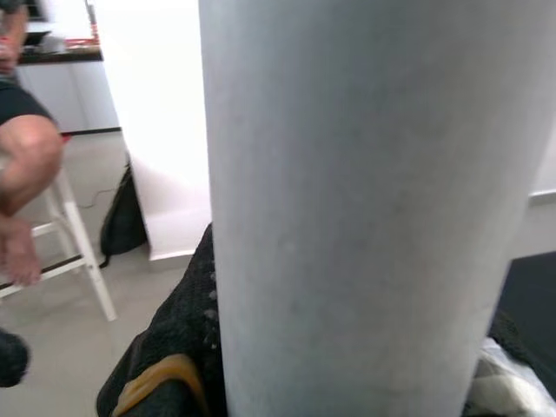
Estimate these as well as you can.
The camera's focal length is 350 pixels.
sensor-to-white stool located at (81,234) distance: 111.8 cm
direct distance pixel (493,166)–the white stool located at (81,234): 126.7 cm
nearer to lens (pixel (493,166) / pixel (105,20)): Pixel (493,166)
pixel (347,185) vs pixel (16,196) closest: Pixel (347,185)
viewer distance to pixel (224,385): 6.3 cm
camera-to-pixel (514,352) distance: 6.1 cm
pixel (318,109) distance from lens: 4.3 cm
